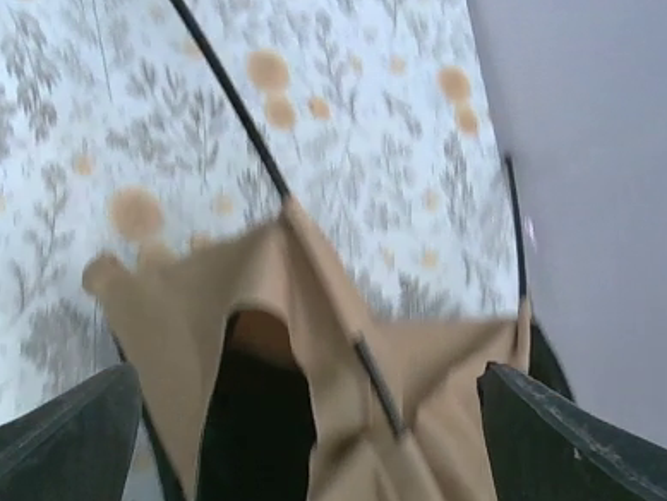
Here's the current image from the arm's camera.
- Compared with the spot at pixel column 144, row 239, is the spot at pixel column 532, row 2 farther from the camera?
- Yes.
- What's nearer the camera in this picture, the spot at pixel column 537, row 83 or the spot at pixel column 244, row 203?
- The spot at pixel column 244, row 203.
- In this photo, does the spot at pixel column 391, row 211 lie less than 0.29 meters from the point the shot was taken from?
- No.
- What's the camera's distance to the spot at pixel column 448, row 208?
- Around 0.641 meters.
- how far away is the spot at pixel column 244, row 203 from the spot at pixel column 144, row 239
- Around 0.088 meters.
